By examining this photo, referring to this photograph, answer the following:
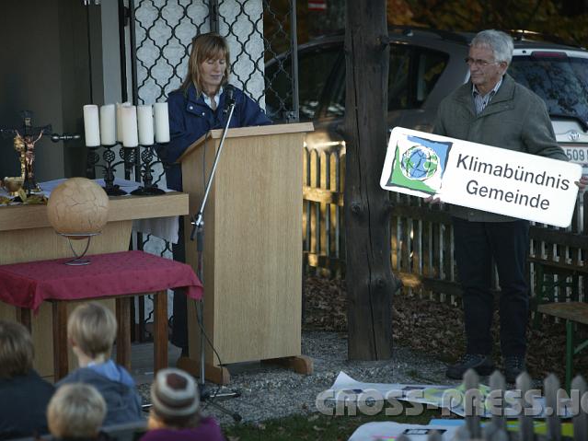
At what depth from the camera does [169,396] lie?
7318mm

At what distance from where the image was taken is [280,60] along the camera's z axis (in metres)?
17.9

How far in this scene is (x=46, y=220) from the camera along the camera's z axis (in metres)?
12.1

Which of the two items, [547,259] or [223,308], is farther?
[547,259]

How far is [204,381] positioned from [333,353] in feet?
5.97

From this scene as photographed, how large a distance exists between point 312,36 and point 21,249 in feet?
55.9

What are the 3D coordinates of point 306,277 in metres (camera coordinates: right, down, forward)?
(0.11, 0.49, 20.42)

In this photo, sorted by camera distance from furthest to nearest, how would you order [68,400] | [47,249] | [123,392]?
1. [47,249]
2. [123,392]
3. [68,400]

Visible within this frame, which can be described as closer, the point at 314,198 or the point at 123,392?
the point at 123,392

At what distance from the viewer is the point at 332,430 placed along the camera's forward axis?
11632 millimetres

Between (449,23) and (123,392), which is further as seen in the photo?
(449,23)

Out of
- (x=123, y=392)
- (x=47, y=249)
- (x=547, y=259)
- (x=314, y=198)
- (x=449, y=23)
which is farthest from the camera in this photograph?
(x=449, y=23)

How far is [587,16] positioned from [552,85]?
9791mm

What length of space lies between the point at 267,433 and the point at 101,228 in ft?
4.67

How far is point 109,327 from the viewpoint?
28.2 feet

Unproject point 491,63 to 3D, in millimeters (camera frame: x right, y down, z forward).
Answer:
(1070, -851, 12856)

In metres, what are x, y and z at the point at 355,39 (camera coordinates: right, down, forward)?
(0.35, -1.04, 13.62)

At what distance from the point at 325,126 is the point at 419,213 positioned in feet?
6.52

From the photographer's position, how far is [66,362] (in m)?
10.8

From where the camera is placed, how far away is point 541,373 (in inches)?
549

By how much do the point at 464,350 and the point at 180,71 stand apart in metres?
2.70

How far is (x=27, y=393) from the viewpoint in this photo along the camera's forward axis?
8.31 m

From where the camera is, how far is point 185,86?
13.1 m
